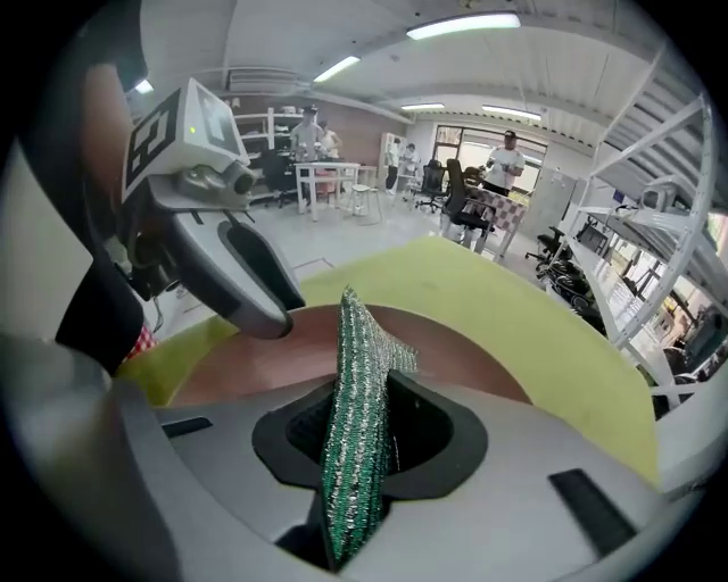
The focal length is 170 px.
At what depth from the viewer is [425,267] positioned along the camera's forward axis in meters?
0.273

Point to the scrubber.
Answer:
(357, 432)

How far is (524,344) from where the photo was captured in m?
0.166

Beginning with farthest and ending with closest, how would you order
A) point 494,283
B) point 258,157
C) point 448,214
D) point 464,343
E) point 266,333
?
point 258,157 → point 448,214 → point 494,283 → point 464,343 → point 266,333

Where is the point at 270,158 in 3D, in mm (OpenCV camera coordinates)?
(-2078, -2695, 2725)

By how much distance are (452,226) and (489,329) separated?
2314 mm

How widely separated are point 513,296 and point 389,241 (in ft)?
6.649

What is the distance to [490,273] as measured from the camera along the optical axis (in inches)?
11.22

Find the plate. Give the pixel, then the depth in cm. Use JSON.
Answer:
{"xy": [263, 365], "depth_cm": 11.7}

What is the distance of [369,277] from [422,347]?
0.404ft

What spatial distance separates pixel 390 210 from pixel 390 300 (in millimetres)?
3430

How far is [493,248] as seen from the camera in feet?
7.525

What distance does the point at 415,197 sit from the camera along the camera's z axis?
417.1 centimetres

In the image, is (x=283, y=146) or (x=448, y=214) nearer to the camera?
(x=448, y=214)

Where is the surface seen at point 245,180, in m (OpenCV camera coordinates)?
(-0.098, -0.085, 0.102)

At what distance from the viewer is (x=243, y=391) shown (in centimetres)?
10.3

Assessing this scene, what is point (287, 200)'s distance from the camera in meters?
3.214

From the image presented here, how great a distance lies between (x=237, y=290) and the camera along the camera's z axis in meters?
0.081

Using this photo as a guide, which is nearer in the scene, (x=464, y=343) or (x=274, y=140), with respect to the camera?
(x=464, y=343)
